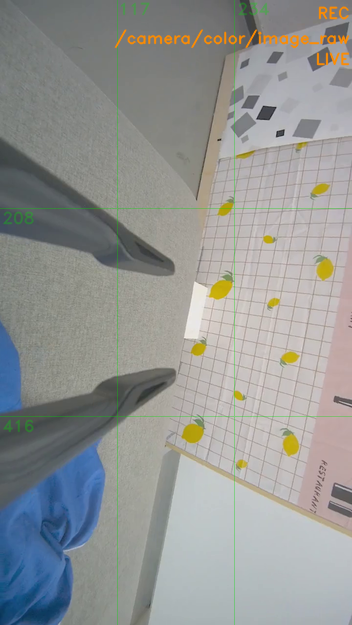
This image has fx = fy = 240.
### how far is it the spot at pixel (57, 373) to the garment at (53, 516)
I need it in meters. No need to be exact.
0.14 m.

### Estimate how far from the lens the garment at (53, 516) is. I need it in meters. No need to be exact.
0.23 m.

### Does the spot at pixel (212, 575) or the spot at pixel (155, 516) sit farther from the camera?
The spot at pixel (155, 516).

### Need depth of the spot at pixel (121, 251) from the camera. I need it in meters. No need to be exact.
0.08 m.

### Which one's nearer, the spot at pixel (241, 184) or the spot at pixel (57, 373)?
The spot at pixel (57, 373).

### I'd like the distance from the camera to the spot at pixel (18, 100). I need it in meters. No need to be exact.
0.19 m.

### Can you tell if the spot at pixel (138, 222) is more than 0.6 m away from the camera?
No.

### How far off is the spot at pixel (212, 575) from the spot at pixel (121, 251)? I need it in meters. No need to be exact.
1.53 m.

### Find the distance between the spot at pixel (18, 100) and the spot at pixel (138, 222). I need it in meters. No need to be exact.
0.17 m.

